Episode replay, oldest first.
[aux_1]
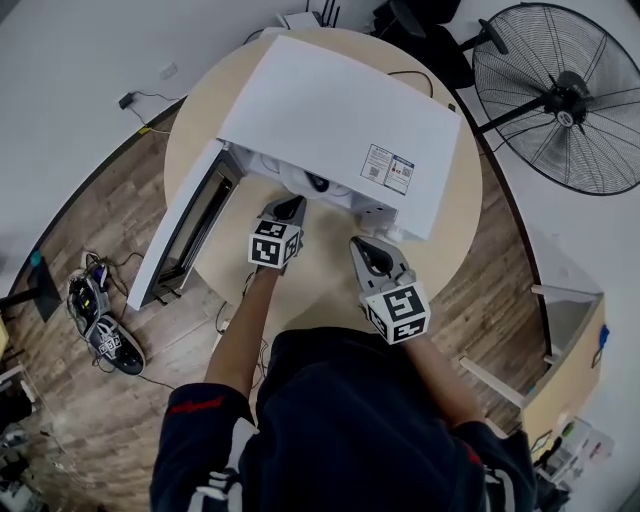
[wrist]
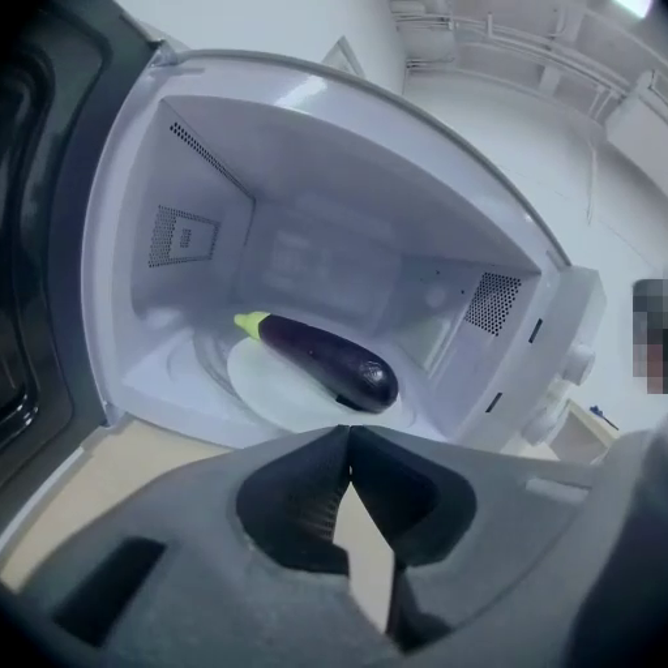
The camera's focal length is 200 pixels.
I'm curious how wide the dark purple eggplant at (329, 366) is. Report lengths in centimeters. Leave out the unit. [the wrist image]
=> 3.7
